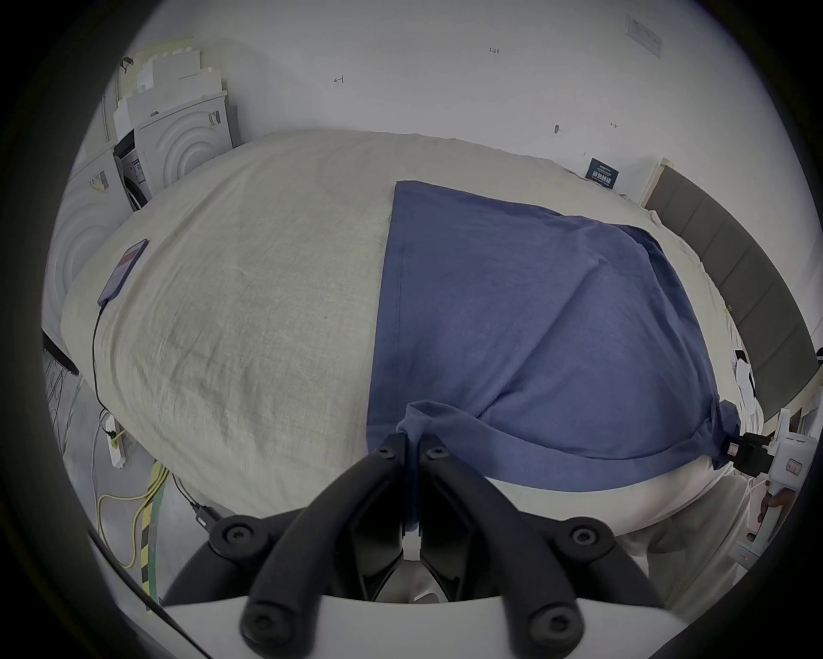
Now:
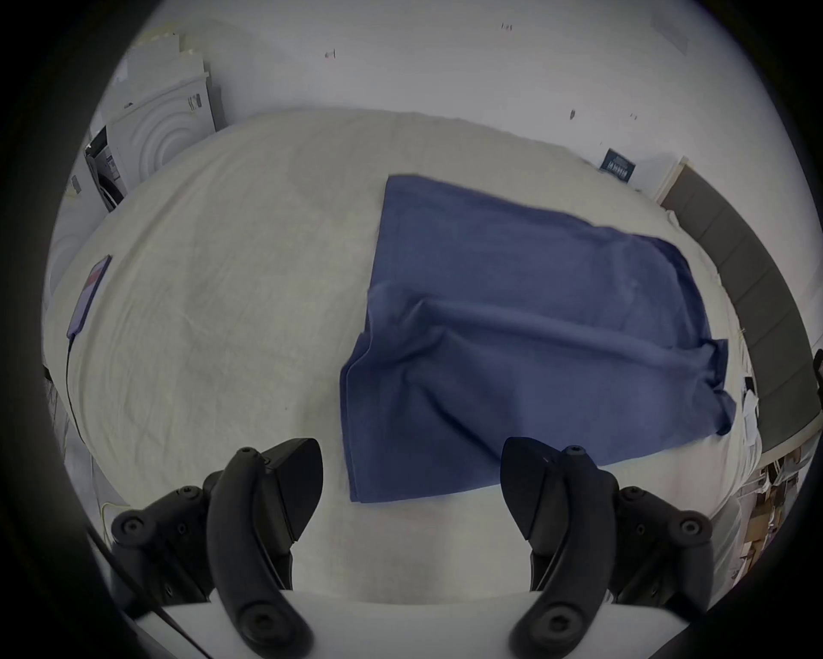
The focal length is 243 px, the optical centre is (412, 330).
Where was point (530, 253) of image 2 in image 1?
[506, 233]
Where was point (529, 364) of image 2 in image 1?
[504, 297]
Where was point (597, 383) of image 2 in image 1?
[565, 317]
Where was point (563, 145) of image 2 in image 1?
[549, 158]
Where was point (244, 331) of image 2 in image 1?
[292, 275]
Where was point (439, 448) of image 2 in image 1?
[439, 341]
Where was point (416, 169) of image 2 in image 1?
[417, 178]
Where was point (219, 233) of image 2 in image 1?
[262, 218]
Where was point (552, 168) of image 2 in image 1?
[534, 177]
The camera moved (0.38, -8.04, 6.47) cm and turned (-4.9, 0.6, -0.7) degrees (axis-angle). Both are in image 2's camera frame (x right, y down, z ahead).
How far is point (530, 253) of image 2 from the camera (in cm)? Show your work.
Same point in image 1: (506, 233)
Lens distortion: too large to triangulate
Estimated depth ≈ 24.4 cm
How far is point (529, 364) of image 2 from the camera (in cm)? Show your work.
Same point in image 1: (504, 297)
Lens distortion: too large to triangulate
Estimated depth ≈ 17.6 cm
